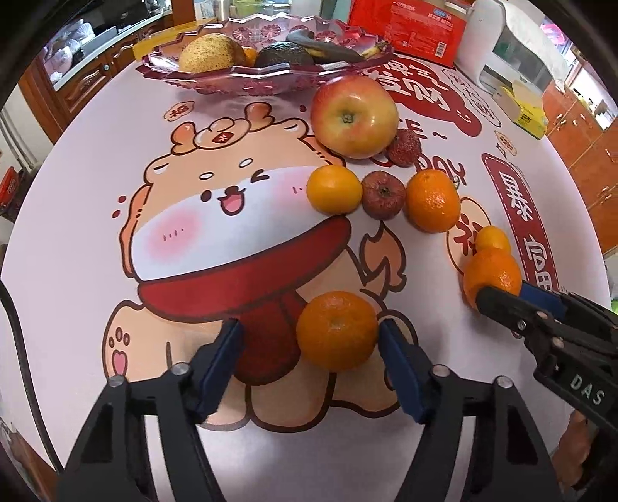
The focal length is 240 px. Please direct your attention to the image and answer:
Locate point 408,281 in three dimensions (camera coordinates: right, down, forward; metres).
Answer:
(0.067, 0.013, 0.147)

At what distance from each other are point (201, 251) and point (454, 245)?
185 millimetres

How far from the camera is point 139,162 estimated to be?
165mm

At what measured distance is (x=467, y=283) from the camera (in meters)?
0.136

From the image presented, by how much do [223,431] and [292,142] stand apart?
8.46 inches

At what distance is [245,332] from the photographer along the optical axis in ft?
0.417

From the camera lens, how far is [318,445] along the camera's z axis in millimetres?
107

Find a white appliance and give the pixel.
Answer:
(502,46)

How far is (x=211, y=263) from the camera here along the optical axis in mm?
139

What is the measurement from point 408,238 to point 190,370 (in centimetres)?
15.4

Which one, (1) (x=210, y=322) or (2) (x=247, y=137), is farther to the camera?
(2) (x=247, y=137)

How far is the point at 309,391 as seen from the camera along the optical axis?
0.118m

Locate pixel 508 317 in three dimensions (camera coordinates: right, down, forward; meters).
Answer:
(0.115, 0.032, 0.097)

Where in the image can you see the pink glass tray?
(162,71)

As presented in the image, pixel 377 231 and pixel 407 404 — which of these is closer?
pixel 407 404

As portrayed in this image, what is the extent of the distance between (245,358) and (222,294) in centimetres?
4.0

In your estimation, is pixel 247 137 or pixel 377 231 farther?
pixel 247 137

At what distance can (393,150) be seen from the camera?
170 mm

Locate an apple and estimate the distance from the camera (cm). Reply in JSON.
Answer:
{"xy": [353, 115], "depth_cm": 13.8}

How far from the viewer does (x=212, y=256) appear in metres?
0.141

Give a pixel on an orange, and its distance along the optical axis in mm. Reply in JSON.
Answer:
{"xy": [337, 329], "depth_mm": 101}

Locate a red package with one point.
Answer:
[409, 23]
